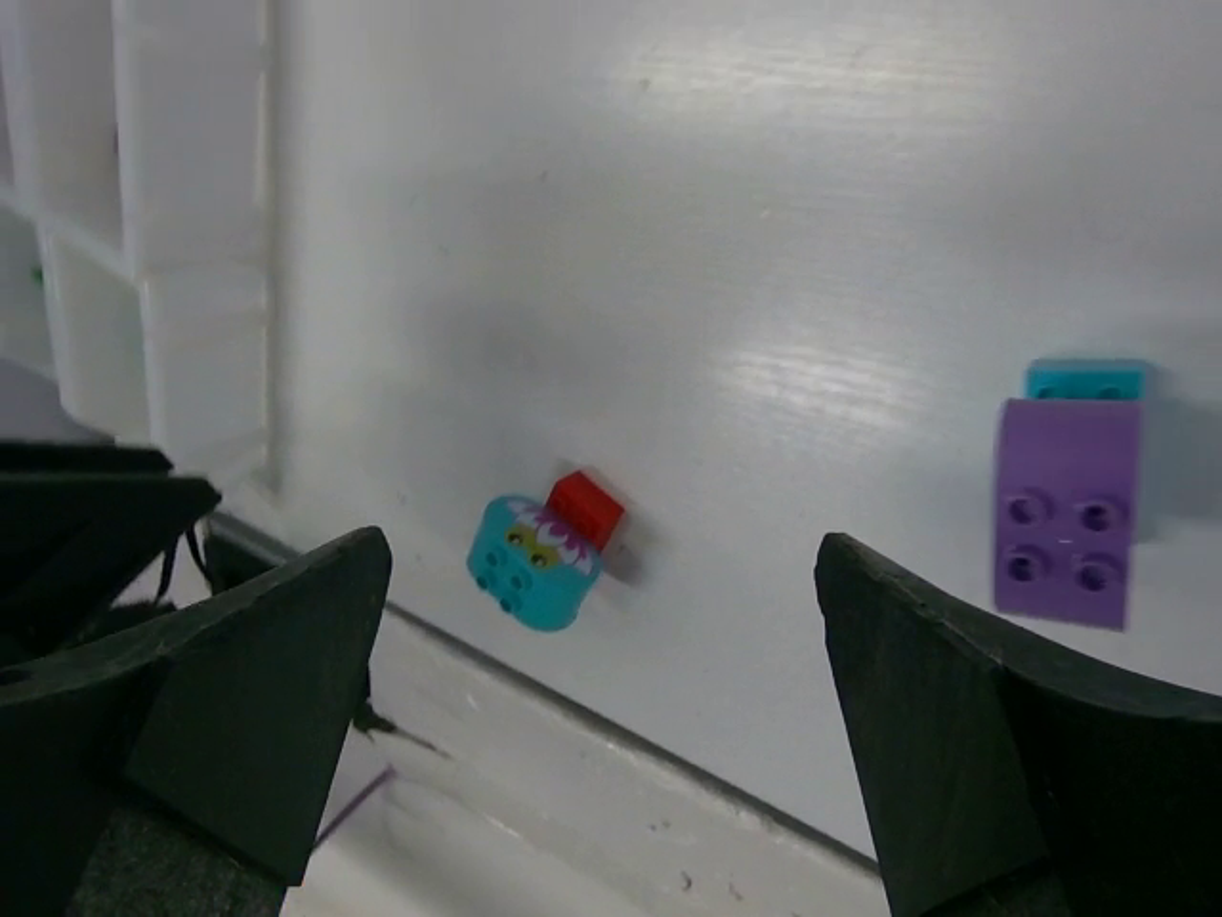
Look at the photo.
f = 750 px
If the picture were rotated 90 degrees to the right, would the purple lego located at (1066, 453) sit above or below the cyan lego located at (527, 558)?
below

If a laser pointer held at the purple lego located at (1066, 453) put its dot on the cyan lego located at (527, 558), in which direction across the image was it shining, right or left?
left

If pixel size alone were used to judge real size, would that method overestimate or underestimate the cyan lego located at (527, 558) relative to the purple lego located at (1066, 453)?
underestimate

